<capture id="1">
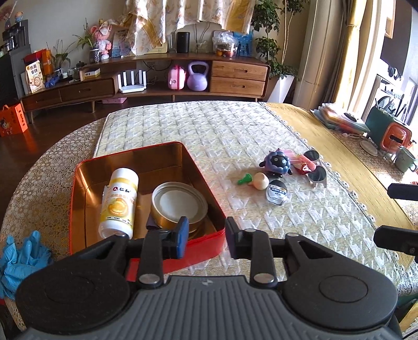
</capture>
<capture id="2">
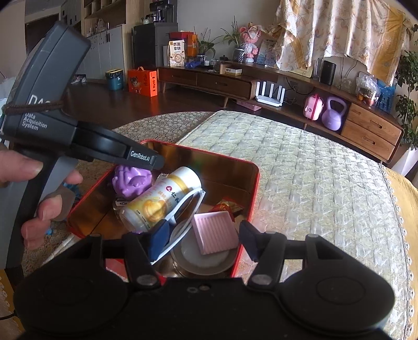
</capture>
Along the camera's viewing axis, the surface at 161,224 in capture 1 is 0.23 metres out.
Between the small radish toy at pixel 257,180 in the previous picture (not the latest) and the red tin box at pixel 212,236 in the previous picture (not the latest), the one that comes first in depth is the red tin box.
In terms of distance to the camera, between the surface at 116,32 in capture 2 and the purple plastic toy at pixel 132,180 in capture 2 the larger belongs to the surface at 116,32 in capture 2.
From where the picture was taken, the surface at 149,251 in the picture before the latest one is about 0.08 metres away.
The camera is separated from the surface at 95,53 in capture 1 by 1.28 metres.
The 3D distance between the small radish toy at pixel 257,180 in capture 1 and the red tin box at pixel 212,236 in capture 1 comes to 0.16 metres.
